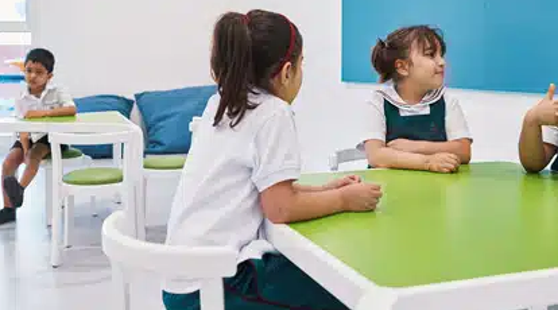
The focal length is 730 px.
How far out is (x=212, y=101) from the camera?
1487mm

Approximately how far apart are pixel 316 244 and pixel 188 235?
34 centimetres

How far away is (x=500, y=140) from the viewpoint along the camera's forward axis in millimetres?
3141

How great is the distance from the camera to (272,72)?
4.83 ft

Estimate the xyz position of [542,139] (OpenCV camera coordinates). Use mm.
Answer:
(648, -39, 1818)

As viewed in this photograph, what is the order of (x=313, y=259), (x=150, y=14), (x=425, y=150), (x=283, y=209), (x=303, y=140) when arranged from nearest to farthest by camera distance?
(x=313, y=259)
(x=283, y=209)
(x=425, y=150)
(x=303, y=140)
(x=150, y=14)

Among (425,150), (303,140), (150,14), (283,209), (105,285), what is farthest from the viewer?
(150,14)

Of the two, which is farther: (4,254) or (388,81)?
(4,254)

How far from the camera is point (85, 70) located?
6.33 m

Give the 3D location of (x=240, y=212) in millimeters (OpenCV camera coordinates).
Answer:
(-72, 107, 1376)

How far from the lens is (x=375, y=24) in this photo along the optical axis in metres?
4.13

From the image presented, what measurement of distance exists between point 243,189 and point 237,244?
103 mm

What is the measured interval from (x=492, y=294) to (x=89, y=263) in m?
2.69

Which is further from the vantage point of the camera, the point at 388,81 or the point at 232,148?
the point at 388,81

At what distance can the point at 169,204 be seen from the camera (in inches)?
190

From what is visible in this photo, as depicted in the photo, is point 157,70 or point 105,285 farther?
point 157,70

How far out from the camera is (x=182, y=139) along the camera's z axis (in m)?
5.61

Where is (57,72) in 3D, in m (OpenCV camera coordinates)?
(-1.93, -0.72, 6.36)

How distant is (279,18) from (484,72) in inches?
78.1

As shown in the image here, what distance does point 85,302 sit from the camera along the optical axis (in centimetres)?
280

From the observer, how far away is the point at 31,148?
4.21 meters

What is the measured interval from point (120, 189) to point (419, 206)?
2.19 metres

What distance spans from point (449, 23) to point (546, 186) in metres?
1.96
